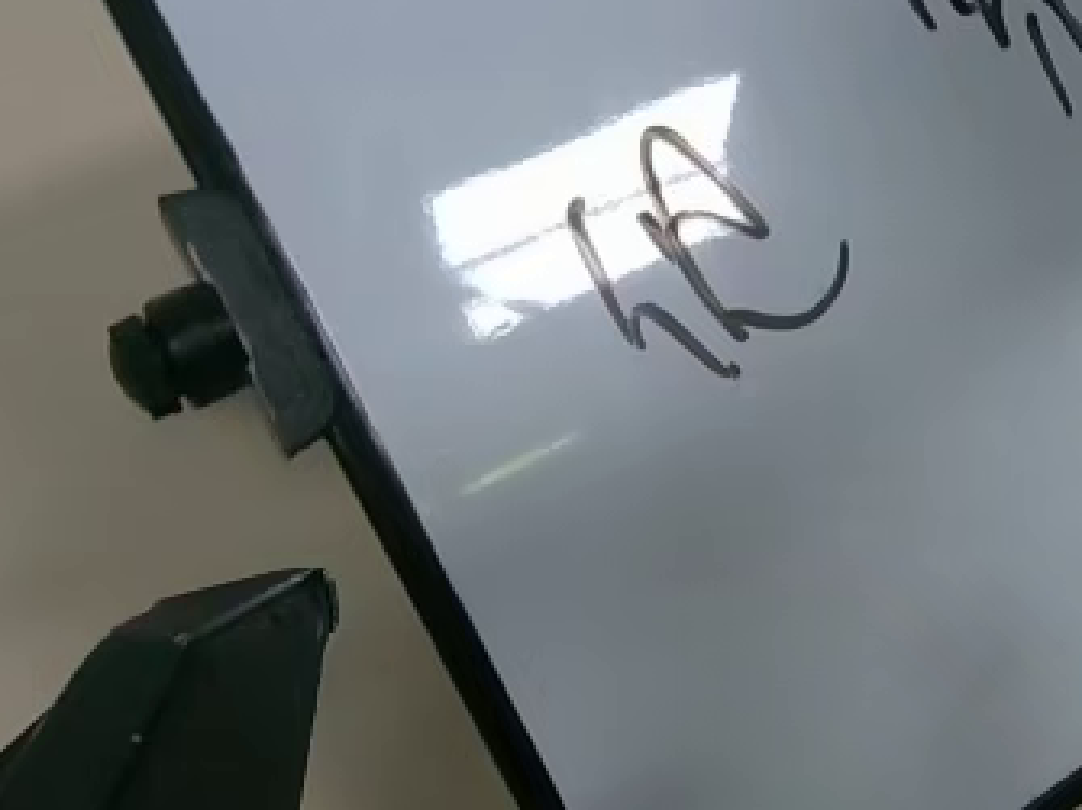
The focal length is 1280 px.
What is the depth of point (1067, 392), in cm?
19.0
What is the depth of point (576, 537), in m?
0.164
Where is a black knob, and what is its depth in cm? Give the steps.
Position in the image: (176, 356)
Edge pixels: (118, 383), (234, 325)
Apparent size = sqrt((234 - 118)^2 + (383 - 325)^2) = 130 px
True size ≈ 1.5 cm
Distance = focal length * true size / apparent size = 1280 * 1.5 / 130 = 14.8 cm
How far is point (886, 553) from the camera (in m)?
0.178
